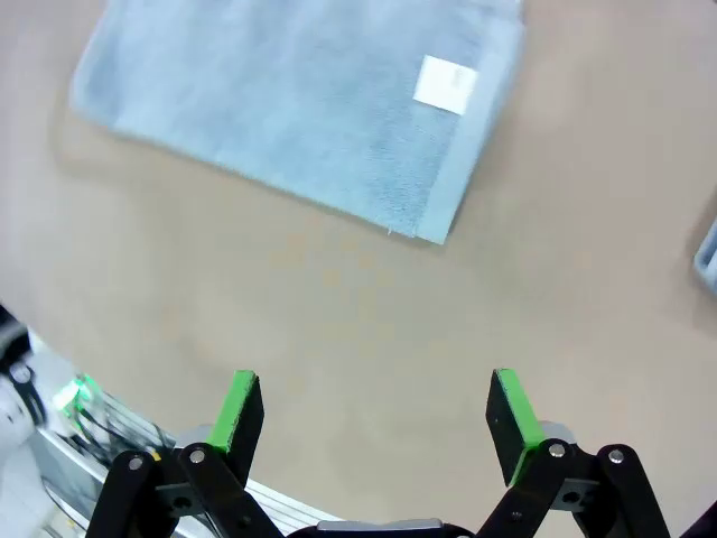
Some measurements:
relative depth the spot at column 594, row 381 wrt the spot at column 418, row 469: -7 cm
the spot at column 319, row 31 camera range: 24 cm
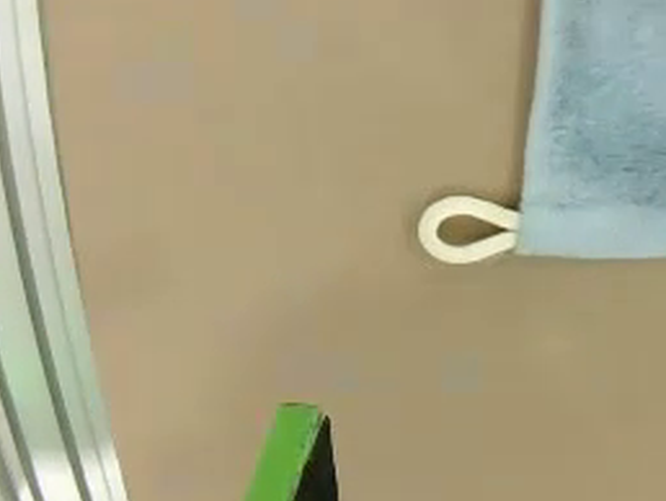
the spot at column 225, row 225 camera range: 29 cm
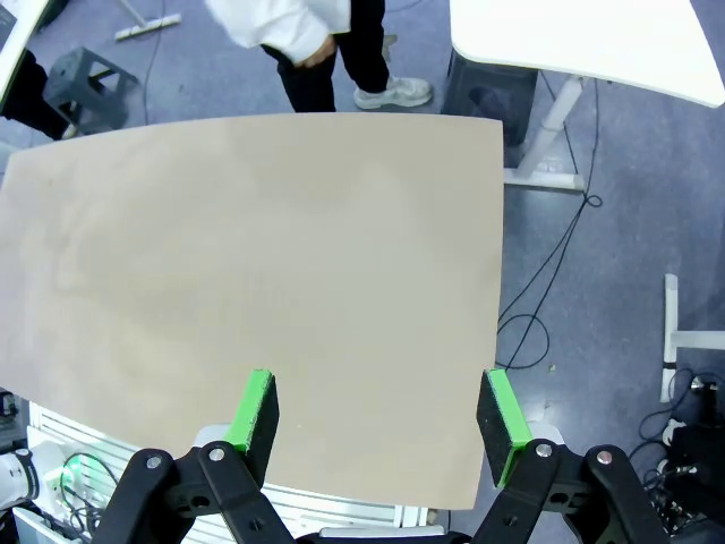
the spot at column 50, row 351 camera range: 67 cm
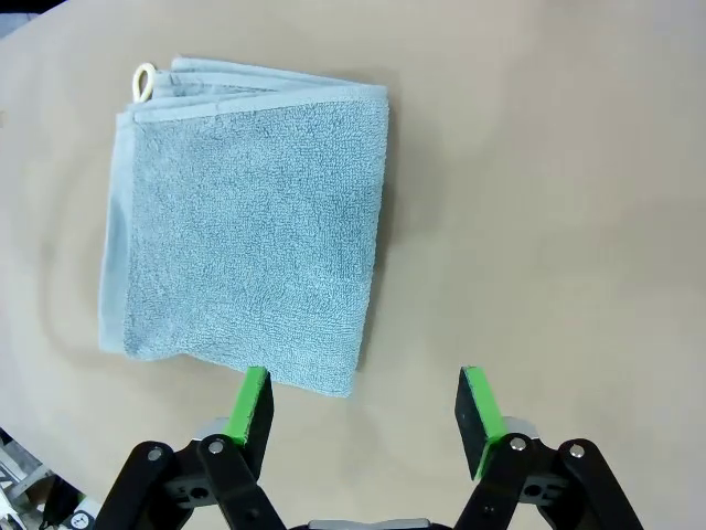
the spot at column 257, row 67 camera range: 21 cm
